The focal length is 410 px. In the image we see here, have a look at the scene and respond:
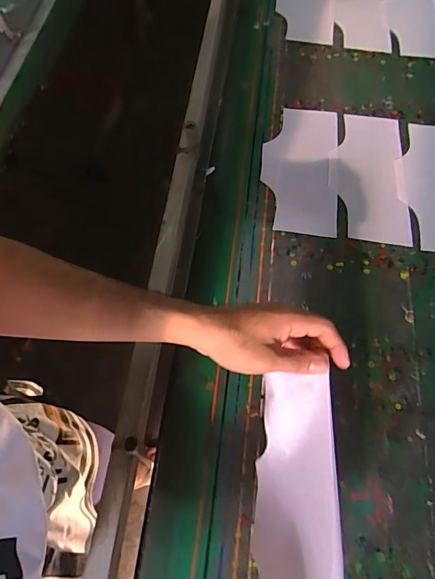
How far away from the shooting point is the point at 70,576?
1.524 ft

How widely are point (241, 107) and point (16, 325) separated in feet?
2.11

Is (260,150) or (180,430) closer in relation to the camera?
(180,430)

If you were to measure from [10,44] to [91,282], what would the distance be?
0.72 metres

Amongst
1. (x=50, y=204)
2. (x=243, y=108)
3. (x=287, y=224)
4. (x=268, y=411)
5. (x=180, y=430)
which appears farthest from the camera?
(x=50, y=204)

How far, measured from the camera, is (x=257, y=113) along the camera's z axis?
2.619 ft

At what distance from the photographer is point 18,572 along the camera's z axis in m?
0.33

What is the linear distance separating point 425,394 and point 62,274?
487mm

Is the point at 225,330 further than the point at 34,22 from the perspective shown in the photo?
No

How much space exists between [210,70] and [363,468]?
0.81 metres

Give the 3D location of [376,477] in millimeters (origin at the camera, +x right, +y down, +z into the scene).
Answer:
(196, 233, 501)

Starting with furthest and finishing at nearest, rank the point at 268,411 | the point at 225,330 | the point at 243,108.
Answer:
1. the point at 243,108
2. the point at 268,411
3. the point at 225,330

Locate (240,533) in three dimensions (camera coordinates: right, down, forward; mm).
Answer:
(26, 283, 472)

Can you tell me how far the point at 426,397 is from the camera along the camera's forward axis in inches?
21.71

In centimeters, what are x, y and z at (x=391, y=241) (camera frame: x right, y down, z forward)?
(28.5, -7.8, 66.4)

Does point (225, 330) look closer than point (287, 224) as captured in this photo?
Yes

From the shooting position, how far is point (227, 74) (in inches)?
34.44

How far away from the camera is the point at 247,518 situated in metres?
0.48

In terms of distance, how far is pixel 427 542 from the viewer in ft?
1.55

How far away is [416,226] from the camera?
2.270 ft

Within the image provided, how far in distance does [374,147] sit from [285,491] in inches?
24.63

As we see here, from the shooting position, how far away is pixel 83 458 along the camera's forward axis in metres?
0.58

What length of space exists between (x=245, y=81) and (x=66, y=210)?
1167 mm
